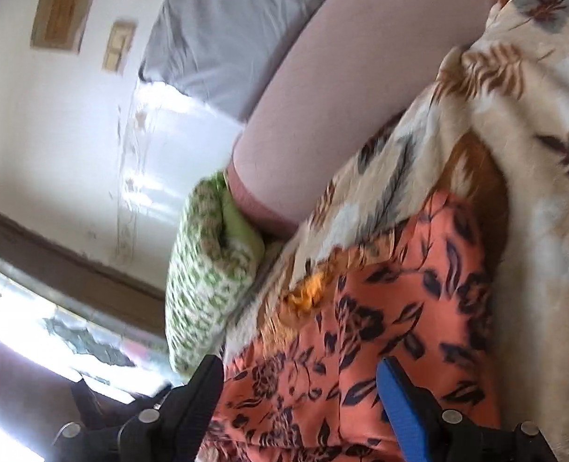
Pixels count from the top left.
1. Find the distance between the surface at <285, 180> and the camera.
56 centimetres
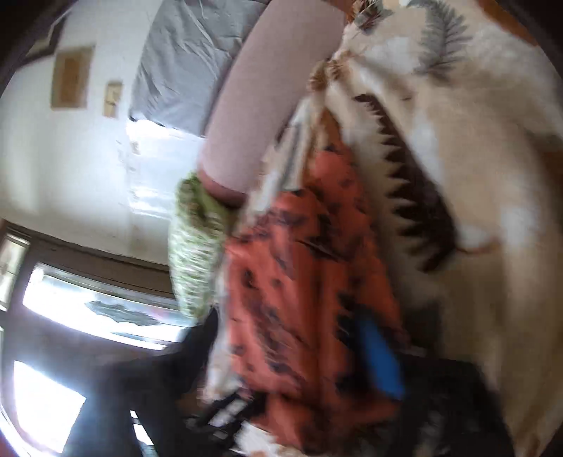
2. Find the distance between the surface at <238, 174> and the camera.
62 centimetres
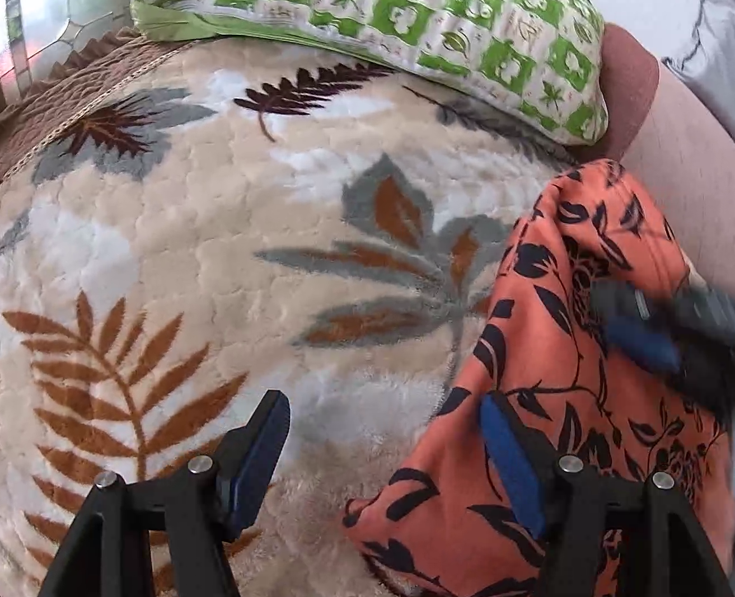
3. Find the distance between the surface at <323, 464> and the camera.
12 centimetres
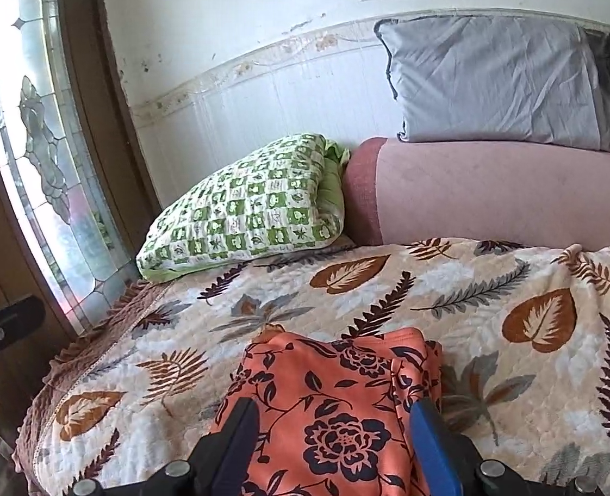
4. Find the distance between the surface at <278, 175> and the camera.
76 centimetres
